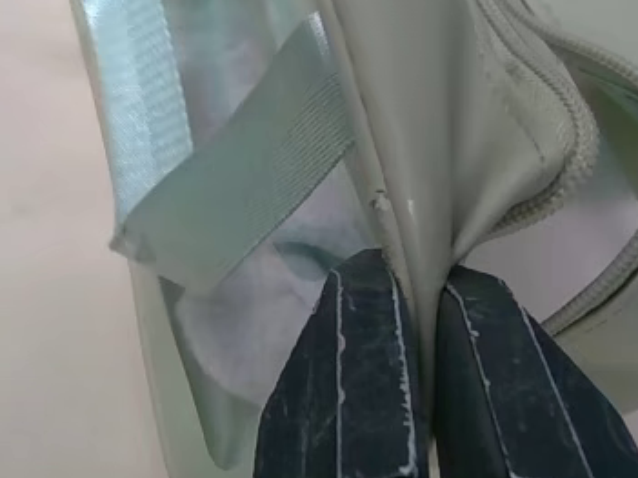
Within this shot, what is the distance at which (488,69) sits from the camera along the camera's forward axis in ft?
0.34

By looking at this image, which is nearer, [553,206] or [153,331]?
[553,206]

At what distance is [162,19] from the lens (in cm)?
19.8

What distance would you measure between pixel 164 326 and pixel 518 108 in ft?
0.48

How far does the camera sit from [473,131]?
0.322ft

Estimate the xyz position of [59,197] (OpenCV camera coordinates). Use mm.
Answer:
(-89, -14, 248)

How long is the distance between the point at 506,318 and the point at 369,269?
0.058 feet

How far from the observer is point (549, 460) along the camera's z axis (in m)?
0.06

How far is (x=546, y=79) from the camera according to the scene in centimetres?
10.3

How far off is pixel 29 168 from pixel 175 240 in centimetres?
12.6

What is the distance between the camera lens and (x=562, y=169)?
9.8 centimetres

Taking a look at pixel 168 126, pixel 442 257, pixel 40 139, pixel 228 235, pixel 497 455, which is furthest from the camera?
pixel 40 139

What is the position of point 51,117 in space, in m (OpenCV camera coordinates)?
(-0.097, -0.044, 0.262)

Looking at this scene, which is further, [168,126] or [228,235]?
[168,126]

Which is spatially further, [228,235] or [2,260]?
[2,260]

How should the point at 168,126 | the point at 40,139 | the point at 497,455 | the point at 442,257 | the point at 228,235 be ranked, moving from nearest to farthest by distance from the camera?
the point at 497,455 < the point at 442,257 < the point at 228,235 < the point at 168,126 < the point at 40,139

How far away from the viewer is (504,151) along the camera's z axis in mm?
97

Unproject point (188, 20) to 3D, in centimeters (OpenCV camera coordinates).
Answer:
(-3.5, -6.0, 19.4)

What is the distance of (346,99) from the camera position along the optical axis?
9.4 cm

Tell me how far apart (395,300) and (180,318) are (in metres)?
0.14

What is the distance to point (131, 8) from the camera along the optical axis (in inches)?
8.04

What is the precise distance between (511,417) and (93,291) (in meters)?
0.19

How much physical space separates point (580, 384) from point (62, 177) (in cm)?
21.9
